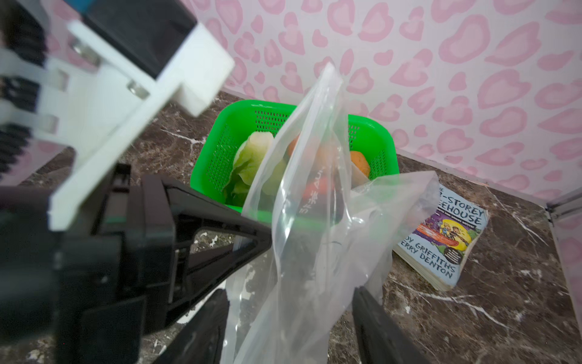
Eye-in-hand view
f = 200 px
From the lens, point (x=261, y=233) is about 14.3 cm away.
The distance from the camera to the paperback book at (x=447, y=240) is 40.0 cm.
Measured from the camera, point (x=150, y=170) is 47.0 cm away.
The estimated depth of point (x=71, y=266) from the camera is 5.6 cm.
